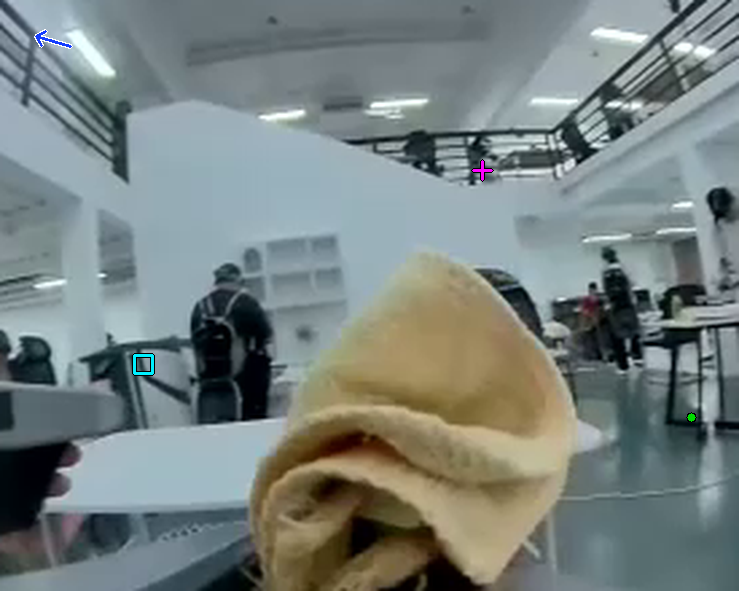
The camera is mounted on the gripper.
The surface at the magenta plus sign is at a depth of 6.50 meters.
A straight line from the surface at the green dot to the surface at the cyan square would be 4.06 meters long.
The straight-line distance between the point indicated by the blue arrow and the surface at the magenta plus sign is 6.11 meters.
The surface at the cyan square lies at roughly 2.53 meters from the camera.
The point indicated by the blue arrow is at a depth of 2.44 meters.
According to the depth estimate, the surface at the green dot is 2.63 meters from the camera.
